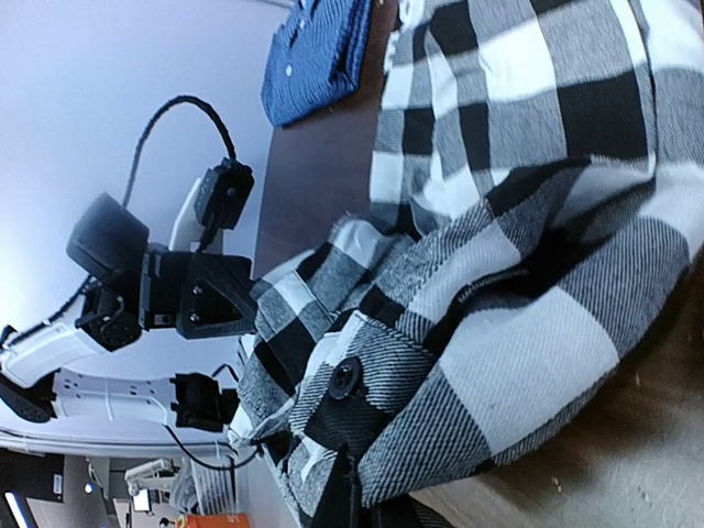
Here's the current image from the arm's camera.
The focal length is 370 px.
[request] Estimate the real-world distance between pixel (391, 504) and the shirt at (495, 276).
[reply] Roughly 7.7 cm.
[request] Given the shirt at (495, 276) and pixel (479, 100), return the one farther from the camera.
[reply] My answer is pixel (479, 100).
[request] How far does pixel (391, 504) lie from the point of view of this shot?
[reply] Its depth is about 6.3 cm.
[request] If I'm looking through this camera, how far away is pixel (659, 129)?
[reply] I'd estimate 10.1 cm.
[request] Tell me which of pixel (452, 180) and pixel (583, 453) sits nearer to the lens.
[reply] Pixel (583, 453) is closest.
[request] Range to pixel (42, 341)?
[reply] Around 32.5 cm.
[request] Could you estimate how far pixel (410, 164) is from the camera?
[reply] Estimated at 24.6 cm.
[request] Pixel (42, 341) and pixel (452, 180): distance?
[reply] It comes to 46.6 cm.
